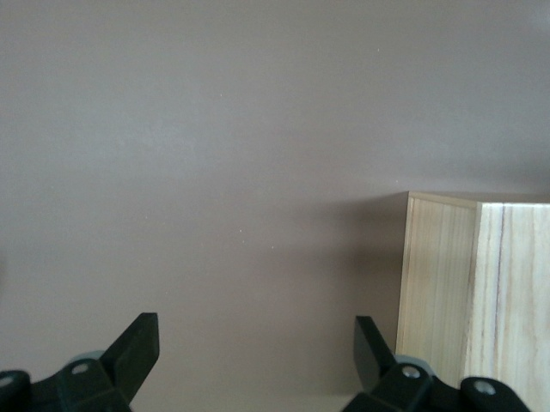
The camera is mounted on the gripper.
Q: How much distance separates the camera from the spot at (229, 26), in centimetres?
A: 57.7cm
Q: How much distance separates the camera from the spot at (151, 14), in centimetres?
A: 57.0cm
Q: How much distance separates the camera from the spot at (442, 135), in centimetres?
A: 61.2cm
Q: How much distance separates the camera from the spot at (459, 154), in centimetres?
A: 61.7cm
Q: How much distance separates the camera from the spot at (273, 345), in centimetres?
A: 64.4cm
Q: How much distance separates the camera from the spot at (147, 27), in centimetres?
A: 57.2cm
